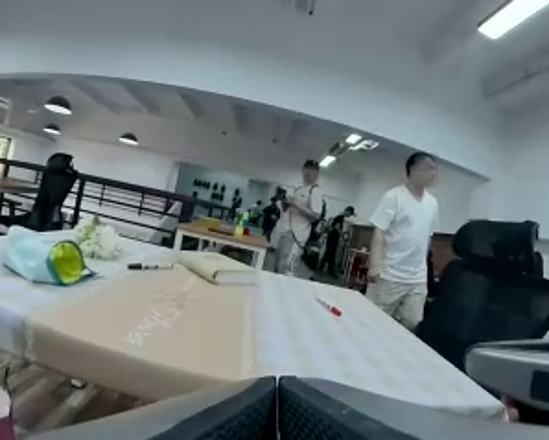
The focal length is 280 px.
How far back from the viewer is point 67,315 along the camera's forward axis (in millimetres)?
361

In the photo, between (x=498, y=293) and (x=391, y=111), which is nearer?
(x=498, y=293)

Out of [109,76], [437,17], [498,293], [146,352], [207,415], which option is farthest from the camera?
[109,76]

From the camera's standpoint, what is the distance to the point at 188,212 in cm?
294.4

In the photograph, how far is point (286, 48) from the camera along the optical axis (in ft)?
9.178

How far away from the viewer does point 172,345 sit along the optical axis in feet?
1.242

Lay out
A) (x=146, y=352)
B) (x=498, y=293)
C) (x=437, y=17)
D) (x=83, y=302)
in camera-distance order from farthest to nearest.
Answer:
(x=437, y=17)
(x=498, y=293)
(x=83, y=302)
(x=146, y=352)

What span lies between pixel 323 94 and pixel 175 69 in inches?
62.64

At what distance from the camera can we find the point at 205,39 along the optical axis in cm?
273.2

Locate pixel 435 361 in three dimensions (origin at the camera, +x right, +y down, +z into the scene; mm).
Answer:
(372, 319, 536)

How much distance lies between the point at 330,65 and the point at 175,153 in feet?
11.305

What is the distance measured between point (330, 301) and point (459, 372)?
0.498 m

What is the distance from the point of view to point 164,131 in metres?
5.110

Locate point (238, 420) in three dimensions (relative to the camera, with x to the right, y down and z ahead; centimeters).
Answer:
(-1.1, 6.2, 7.3)

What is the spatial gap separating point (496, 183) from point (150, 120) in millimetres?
5703

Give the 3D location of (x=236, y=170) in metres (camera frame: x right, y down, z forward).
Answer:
(-0.731, -0.973, 5.359)

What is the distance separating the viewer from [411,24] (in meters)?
2.529

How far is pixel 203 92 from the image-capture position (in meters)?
2.816

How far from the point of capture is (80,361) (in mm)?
309

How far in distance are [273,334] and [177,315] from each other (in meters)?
0.193

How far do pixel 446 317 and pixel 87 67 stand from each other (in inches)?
153.59

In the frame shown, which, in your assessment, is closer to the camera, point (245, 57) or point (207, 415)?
point (207, 415)

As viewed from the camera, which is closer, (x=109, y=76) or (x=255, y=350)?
(x=255, y=350)
